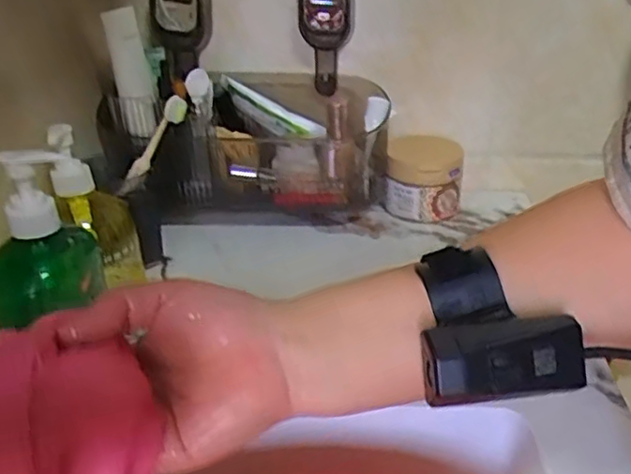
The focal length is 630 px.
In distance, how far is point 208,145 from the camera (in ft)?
2.260

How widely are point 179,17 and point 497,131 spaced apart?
1.353 ft

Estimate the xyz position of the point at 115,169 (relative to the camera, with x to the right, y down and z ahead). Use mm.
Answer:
(-224, -78, 753)

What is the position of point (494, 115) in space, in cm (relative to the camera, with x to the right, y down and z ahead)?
(23.0, -15.5, 77.6)

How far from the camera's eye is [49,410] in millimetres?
260

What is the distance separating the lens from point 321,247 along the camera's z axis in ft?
2.371

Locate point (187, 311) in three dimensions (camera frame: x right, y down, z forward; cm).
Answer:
(-6.0, 3.5, 31.6)

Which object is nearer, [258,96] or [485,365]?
[485,365]

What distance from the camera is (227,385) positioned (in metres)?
0.297

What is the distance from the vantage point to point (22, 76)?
915mm

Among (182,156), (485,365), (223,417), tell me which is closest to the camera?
(485,365)

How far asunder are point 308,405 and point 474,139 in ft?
1.893

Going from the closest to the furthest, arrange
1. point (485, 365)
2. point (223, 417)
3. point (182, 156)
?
point (485, 365) < point (223, 417) < point (182, 156)

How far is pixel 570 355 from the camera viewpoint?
0.859ft

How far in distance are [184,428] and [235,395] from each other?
0.086ft

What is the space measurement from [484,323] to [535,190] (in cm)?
57.2

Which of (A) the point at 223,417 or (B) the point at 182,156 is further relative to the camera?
(B) the point at 182,156

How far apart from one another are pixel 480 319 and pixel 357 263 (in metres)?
0.432

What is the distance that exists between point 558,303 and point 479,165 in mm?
540

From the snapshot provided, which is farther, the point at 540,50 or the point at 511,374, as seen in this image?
the point at 540,50

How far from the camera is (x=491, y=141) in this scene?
0.791 metres

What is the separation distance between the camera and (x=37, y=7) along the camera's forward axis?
85.6 centimetres

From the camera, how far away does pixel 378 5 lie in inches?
28.34
